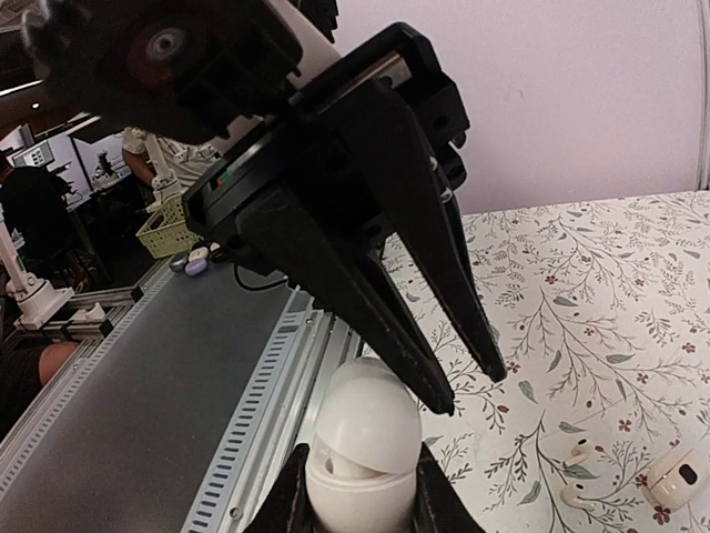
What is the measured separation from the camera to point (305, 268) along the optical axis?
0.10 m

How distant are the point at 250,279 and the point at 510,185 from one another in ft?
1.72

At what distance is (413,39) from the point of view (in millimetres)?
99

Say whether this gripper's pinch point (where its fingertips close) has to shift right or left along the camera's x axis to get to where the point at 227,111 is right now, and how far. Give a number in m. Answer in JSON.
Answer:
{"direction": "left", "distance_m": 0.028}

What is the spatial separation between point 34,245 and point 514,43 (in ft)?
9.66

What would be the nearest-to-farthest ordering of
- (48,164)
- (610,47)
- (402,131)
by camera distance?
(402,131), (610,47), (48,164)

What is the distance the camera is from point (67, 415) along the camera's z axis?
0.43 meters

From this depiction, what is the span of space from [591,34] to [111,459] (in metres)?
0.98

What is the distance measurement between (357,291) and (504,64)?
0.65 meters

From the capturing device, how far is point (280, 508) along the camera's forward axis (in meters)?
0.07

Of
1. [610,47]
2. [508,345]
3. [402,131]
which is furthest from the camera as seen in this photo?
[610,47]

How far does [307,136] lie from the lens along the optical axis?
103 mm

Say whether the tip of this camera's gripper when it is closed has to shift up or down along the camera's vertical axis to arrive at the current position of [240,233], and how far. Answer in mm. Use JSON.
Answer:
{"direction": "up", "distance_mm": 61}

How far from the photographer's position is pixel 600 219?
55.2 cm

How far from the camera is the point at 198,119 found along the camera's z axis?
69 mm

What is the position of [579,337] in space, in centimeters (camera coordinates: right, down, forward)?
(24.7, 8.0, 36.4)

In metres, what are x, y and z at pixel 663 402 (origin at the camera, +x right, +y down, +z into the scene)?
(0.289, 0.130, 0.258)

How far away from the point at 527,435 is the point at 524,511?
0.07 metres

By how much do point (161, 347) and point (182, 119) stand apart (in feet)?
1.87

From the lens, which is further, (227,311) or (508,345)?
(227,311)

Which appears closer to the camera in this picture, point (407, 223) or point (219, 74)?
point (219, 74)

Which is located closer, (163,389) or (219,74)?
(219,74)

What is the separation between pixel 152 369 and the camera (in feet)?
1.62

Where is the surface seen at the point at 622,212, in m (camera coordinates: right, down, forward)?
(0.471, -0.091, 0.551)

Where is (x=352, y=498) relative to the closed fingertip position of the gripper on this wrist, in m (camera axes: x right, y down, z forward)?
(-0.002, -0.009, -0.032)

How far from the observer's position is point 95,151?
3.07 meters

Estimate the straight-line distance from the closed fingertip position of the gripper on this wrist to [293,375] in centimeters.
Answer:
35.1
